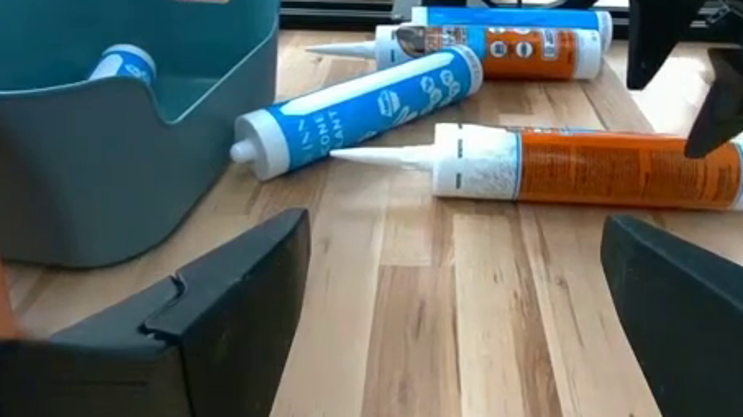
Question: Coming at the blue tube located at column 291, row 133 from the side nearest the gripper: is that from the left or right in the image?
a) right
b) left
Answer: a) right

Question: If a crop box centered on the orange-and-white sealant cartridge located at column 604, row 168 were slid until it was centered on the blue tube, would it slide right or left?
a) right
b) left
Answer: b) left

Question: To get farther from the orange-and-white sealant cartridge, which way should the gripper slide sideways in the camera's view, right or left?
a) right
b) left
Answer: b) left

